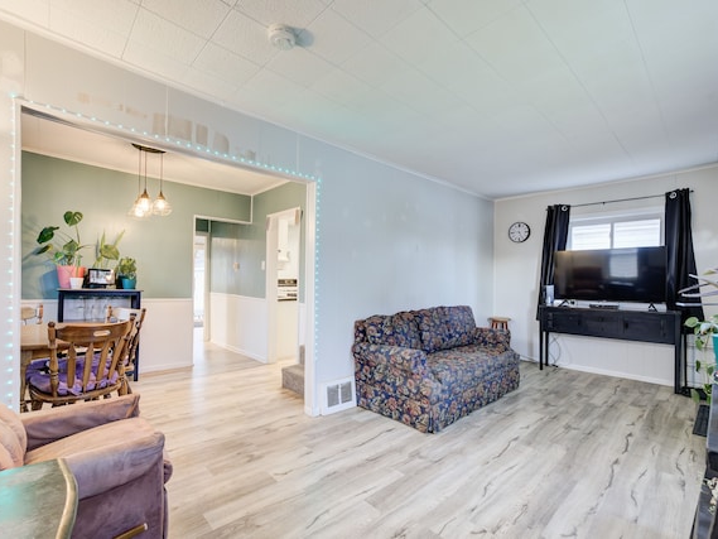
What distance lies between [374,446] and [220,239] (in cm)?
487

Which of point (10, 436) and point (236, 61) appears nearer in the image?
point (10, 436)

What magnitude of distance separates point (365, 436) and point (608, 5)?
3.07 metres

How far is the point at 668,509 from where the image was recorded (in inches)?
77.0

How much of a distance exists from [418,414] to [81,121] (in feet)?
10.1

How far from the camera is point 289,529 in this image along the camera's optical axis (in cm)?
182

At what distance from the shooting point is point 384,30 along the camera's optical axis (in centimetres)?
186

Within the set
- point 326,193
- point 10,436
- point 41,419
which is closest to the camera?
point 10,436

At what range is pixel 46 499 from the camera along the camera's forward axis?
84cm

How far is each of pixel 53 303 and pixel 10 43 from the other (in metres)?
3.12

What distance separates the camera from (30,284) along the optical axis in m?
3.97

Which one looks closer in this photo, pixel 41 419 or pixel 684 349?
pixel 41 419

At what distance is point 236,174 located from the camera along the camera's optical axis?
4572 millimetres

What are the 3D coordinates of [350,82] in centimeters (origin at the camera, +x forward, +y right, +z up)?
(237, -6, 123)

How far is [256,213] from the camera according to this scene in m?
5.57

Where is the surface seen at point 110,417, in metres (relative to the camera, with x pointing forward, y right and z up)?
(1.84, -1.26, -0.75)

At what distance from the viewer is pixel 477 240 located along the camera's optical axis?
5.42 metres

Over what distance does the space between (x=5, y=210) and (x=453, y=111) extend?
9.33ft

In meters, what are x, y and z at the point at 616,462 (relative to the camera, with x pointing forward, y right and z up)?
(2.46, 1.80, -1.35)

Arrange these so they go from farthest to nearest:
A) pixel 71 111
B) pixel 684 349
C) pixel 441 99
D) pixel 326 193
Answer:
1. pixel 684 349
2. pixel 326 193
3. pixel 441 99
4. pixel 71 111

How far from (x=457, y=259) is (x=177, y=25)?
13.3ft

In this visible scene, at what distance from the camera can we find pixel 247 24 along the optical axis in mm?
1844

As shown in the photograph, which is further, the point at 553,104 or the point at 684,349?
the point at 684,349
